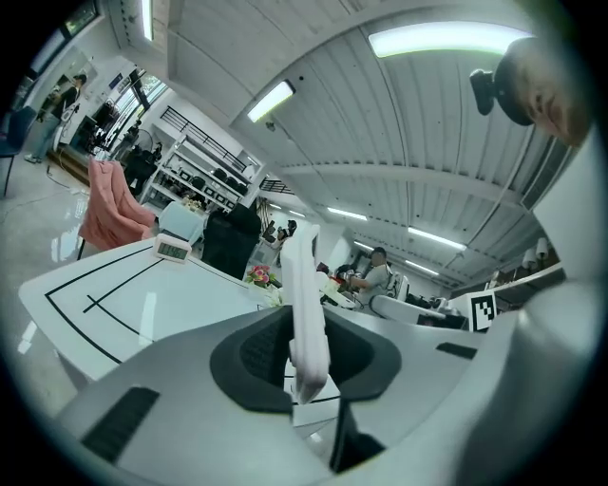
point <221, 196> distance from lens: 2.913 m
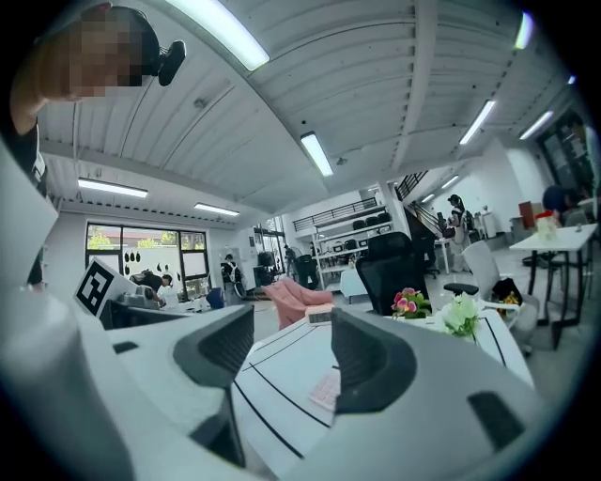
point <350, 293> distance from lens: 2.395 m
